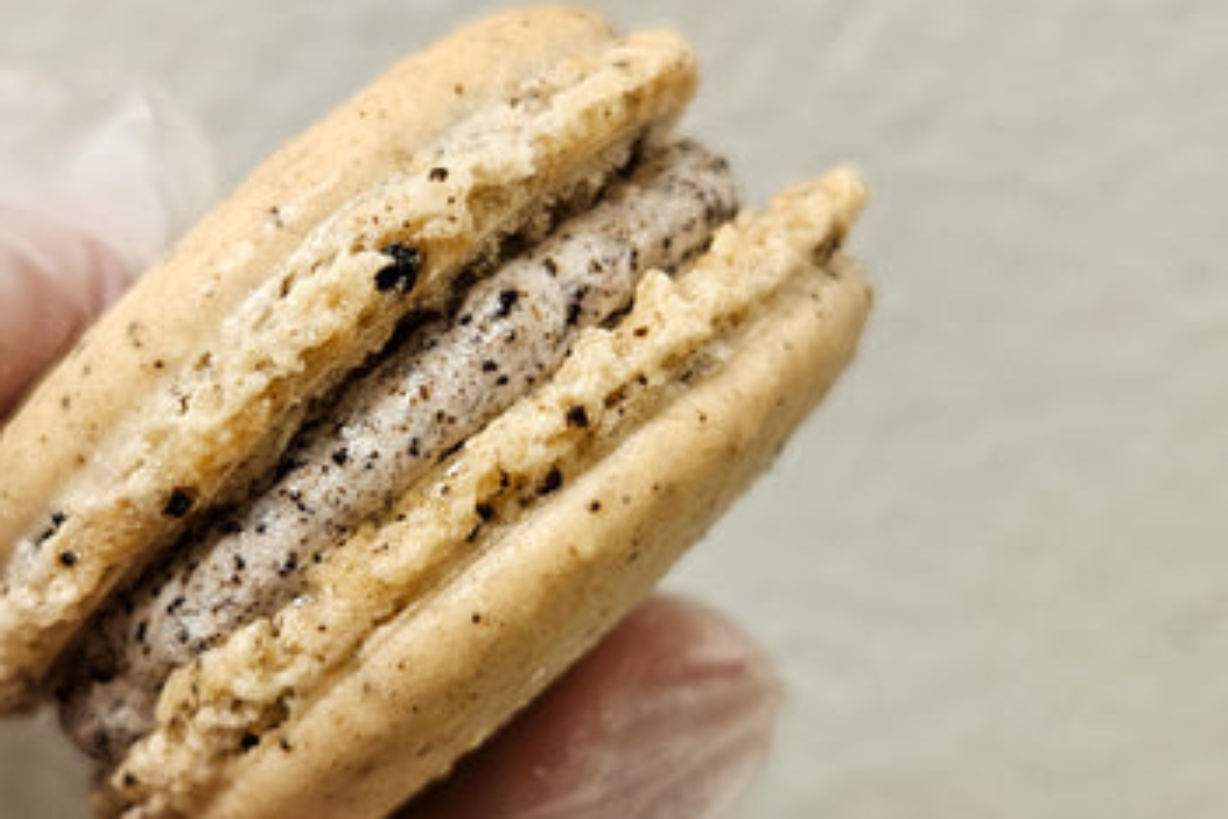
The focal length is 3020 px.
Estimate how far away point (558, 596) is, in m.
0.133
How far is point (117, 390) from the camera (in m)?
0.140
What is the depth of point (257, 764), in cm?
13.9
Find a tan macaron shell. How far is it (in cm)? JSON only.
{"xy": [505, 572], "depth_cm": 13.2}
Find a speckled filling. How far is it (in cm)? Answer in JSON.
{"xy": [390, 435], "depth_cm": 13.7}
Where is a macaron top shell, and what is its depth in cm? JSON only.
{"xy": [288, 309], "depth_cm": 13.5}
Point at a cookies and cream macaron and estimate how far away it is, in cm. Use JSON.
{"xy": [393, 435], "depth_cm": 13.7}
